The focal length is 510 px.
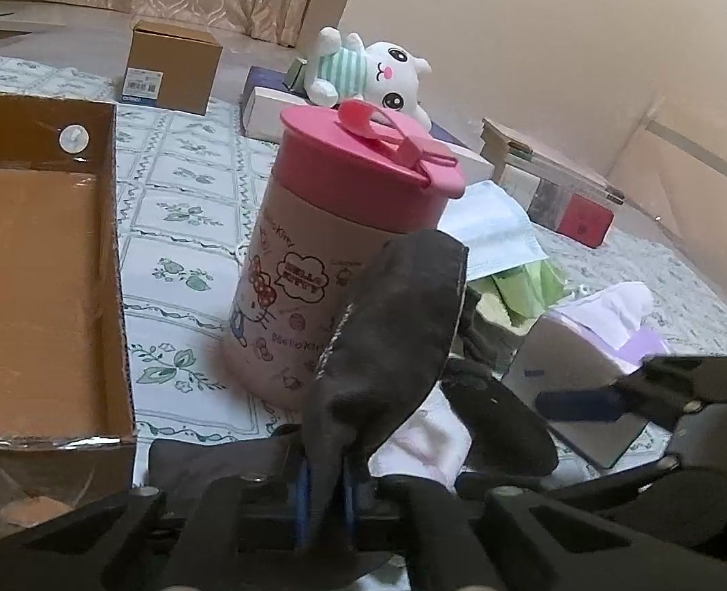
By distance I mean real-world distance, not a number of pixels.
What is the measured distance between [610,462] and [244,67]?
1.05 meters

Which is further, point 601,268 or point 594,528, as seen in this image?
point 601,268

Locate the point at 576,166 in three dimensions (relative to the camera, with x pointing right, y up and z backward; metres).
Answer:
(0.376, 0.229, -0.822)

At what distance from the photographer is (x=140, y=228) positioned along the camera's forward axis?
0.34 m

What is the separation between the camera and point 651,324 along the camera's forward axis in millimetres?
595

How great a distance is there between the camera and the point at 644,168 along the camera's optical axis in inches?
68.45

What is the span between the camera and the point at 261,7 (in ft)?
6.15

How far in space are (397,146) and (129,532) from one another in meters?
0.20

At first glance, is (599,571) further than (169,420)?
No

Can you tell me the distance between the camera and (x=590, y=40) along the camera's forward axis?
1.57 metres

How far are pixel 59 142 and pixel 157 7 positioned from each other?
6.300 feet

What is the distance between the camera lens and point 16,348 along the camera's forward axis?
204 millimetres

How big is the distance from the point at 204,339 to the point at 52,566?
0.22 m

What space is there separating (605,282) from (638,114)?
156.7 centimetres

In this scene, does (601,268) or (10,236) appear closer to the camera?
(10,236)

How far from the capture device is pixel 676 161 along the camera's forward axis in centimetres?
160.7

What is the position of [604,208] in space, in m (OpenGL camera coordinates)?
(0.409, 0.151, -0.787)

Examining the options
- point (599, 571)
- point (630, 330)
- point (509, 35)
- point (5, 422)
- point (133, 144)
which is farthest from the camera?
point (509, 35)

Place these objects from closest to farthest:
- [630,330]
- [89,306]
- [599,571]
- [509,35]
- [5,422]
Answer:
[599,571] → [5,422] → [89,306] → [630,330] → [509,35]

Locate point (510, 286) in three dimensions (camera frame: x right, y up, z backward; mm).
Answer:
(111, 8, -374)

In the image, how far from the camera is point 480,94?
63.51 inches

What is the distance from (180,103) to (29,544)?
0.67 m

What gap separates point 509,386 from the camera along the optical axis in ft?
1.09
